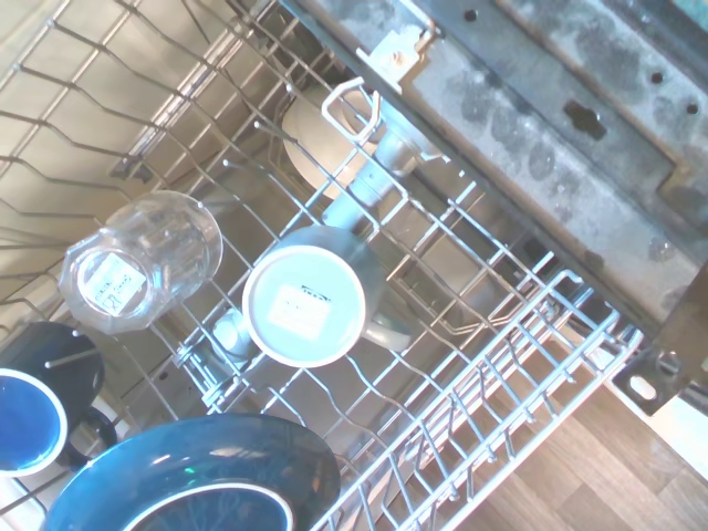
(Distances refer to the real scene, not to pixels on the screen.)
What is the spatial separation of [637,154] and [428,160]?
0.741 ft

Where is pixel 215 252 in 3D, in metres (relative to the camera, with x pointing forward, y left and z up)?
(0.515, 0.116, 0.013)

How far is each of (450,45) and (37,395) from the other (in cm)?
37.3

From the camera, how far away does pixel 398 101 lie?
30.2 centimetres

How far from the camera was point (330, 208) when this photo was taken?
20.51 inches

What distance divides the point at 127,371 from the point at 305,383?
0.522 feet

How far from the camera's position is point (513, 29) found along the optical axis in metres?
0.30

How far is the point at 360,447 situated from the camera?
1.797ft

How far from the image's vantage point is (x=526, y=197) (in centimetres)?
29.9

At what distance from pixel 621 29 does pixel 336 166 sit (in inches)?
18.37

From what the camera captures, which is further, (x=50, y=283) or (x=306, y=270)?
(x=50, y=283)

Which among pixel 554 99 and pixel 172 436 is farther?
pixel 172 436

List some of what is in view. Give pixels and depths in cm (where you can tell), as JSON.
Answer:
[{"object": "gray mug", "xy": [304, 306], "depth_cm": 40.5}, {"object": "blue cup", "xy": [28, 404], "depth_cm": 47.6}, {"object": "clear glass", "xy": [138, 260]}, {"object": "dark blue bowl", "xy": [188, 487], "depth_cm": 42.6}]

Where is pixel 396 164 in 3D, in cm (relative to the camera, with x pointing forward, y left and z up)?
(49.4, -2.4, 7.8)

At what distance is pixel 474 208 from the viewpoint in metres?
0.52

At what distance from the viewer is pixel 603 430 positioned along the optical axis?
107.9 cm

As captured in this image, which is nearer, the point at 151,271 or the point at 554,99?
the point at 554,99

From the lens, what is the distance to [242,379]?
52.0 centimetres
